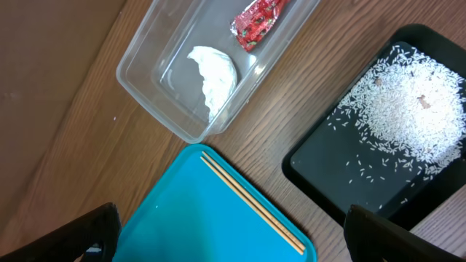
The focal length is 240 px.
Gripper aimed at the red wrapper, within 2 inches?
no

In the wrist camera's image, what's the vertical gap between the teal tray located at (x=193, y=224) and the gripper's pointing direction? Round it.
About 11 inches down.

Gripper needs to go left or right to reach the teal tray?
My answer: left.

How deep is the teal tray relative to the fingertips, in the gripper's pointing direction? Round it.
Still 11 inches.

How far to go forward till I'm level with the red wrapper? Round it.
About 14 inches along the axis.

